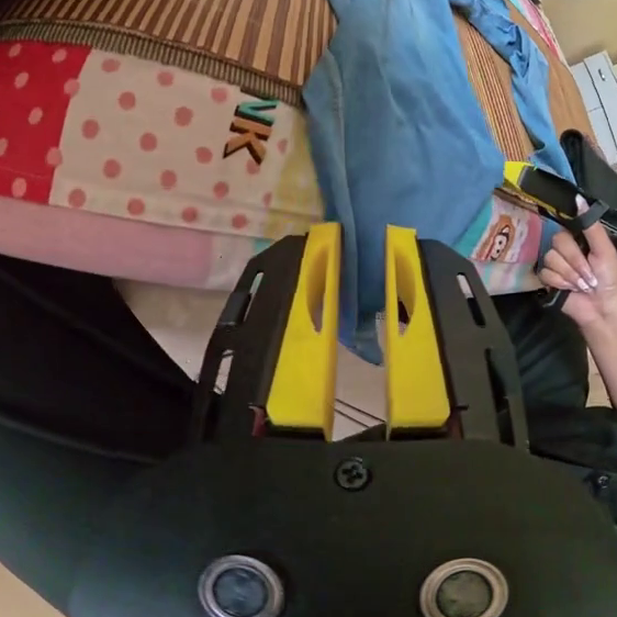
- How far does the camera sit from the surface at (579, 370)? A rough figure will do.
- Estimated at 397 millimetres.
- whats closer to the camera the surface at (249, 209) or the surface at (535, 21)
- The surface at (249, 209) is closest.
- Camera distance of the surface at (293, 86)? A rough figure will do.
- Close to 171 millimetres.
- Find the distance between the surface at (503, 214) and the camera. A rough figure will do.
- About 323 millimetres from the camera.
- Please tell me the depth of the surface at (231, 146) as seen from the camera. A rough figure will do.
- I'd estimate 165 millimetres.
- how far is the surface at (249, 209) from the surface at (503, 214) in real life
A rough figure will do.
- About 317 millimetres apart.
- The surface at (139, 52) is how far from the camera? A rough figure will do.
- Maybe 123 millimetres.
